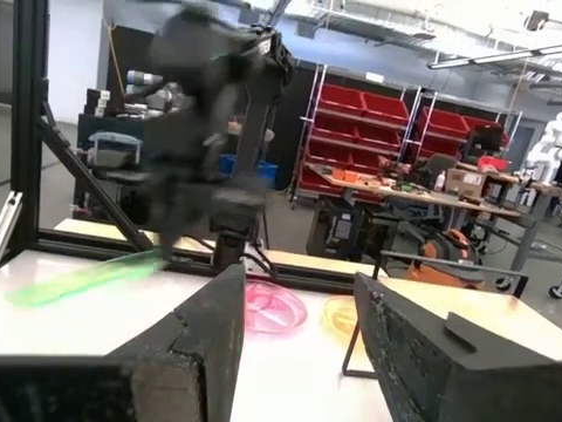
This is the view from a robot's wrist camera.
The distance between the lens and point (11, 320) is 17.6 in.
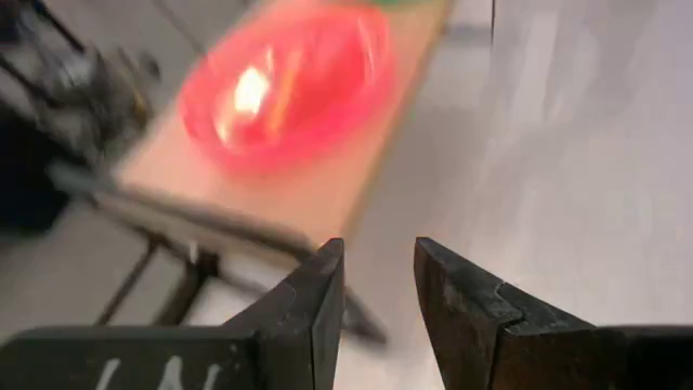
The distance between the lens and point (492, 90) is 16.5 in.
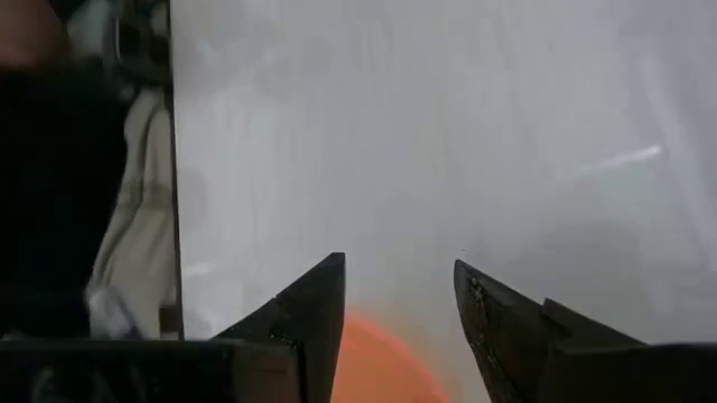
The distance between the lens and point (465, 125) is 7.0 in.
